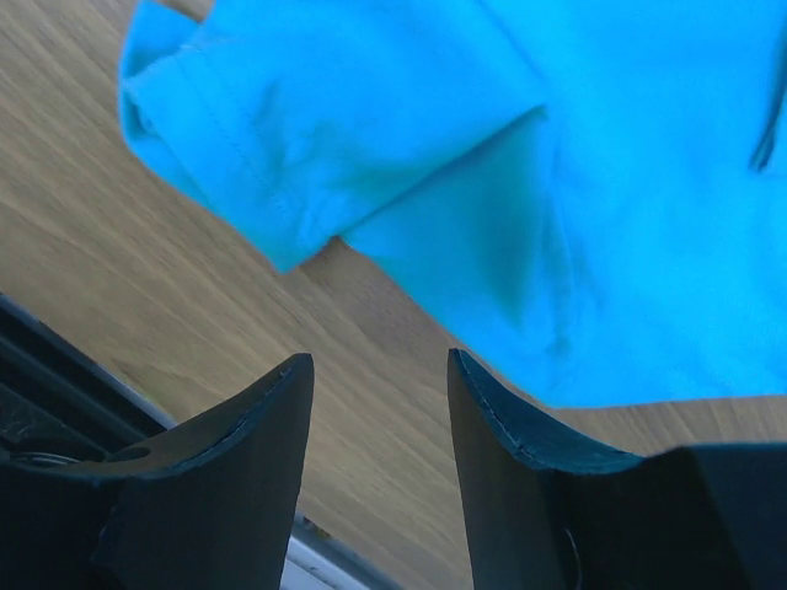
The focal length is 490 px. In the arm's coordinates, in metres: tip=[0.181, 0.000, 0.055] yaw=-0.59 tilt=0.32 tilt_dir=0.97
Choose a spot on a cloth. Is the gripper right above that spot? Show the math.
Cloth: at (545, 166)
Going straight down, the gripper lands at: (381, 301)
Error right in the image ≈ 0.052 m
Error up in the image ≈ 0.050 m
Image right, in the arm's axes = (cos(yaw), sin(yaw)) = (cos(-0.59), sin(-0.59)) = (0.831, -0.556)
Image up, in the arm's axes = (-sin(yaw), cos(yaw)) = (0.556, 0.831)
Move = error right × image right + error up × image up = 0.052 × (0.831, -0.556) + 0.050 × (0.556, 0.831) = (0.071, 0.013) m
Goal = tip + move = (0.181, 0.000) + (0.071, 0.013) = (0.252, 0.013) m
Distance to move = √(0.071² + 0.013²) = 0.072 m
Lined up (within 0.02 m)? 0.072 ≥ 0.02, so no
